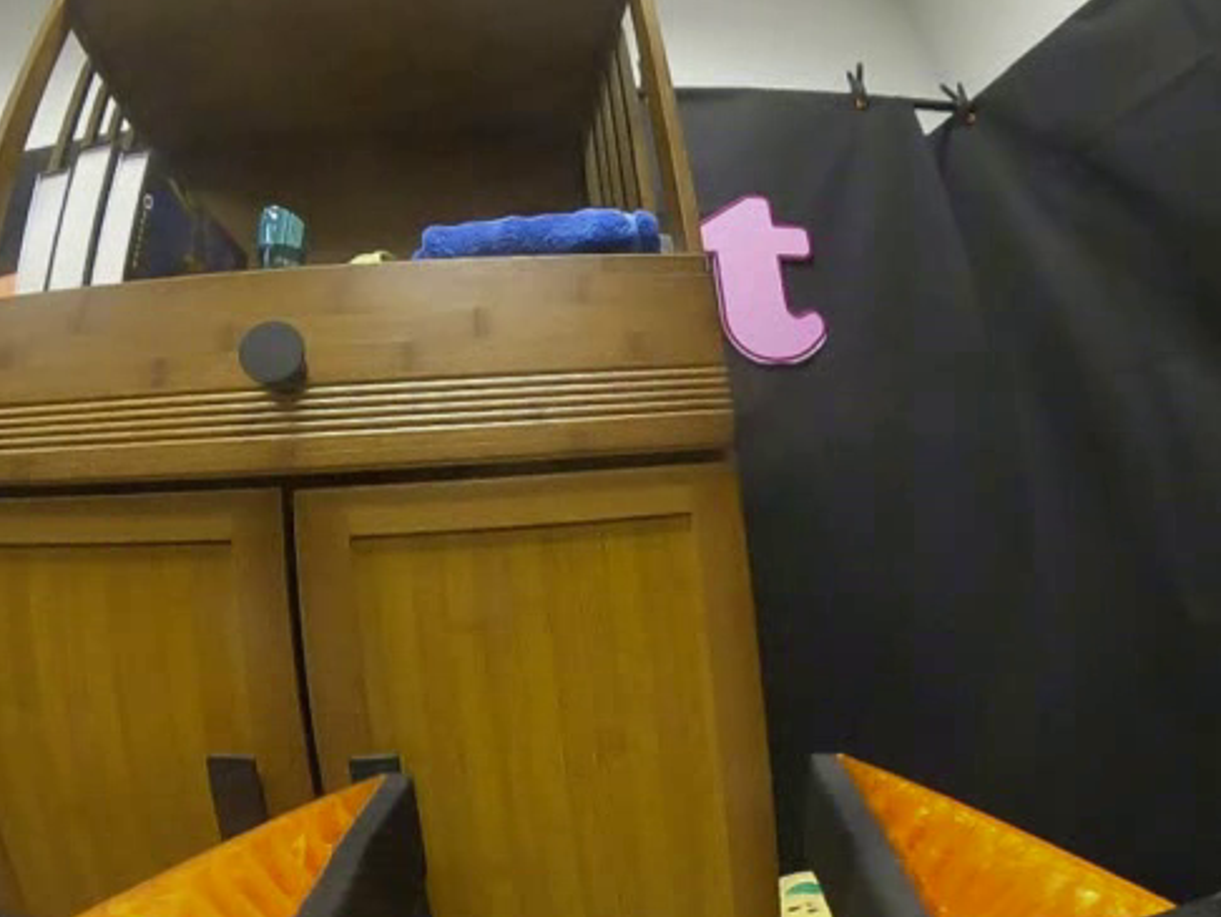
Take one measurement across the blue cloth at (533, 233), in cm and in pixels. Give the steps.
Physical span ≈ 17.8 cm
Endpoints: (420, 236), (656, 230)
Span in the image = sqrt((656 - 420)^2 + (236 - 230)^2) = 236 px
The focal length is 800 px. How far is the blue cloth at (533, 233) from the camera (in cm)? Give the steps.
Depth = focal length * physical span / span in the image = 800 * 17.8 / 236 = 60.3 cm
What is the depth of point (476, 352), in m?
0.505
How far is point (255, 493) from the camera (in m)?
0.473
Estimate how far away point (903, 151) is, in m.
1.368
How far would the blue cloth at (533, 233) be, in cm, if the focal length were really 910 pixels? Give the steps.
Depth = focal length * physical span / span in the image = 910 * 17.8 / 236 = 68.6 cm
